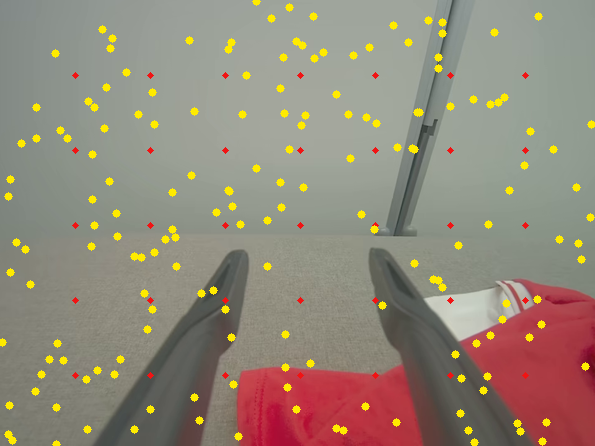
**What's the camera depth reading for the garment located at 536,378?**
approx. 17.8 centimeters

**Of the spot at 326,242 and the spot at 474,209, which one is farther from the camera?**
the spot at 474,209

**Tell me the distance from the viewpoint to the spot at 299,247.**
approx. 39.2 centimeters

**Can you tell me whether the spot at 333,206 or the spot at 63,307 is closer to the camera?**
the spot at 63,307

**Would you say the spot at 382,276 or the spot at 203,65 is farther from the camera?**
the spot at 203,65

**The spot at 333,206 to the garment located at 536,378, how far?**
approx. 54.2 centimeters

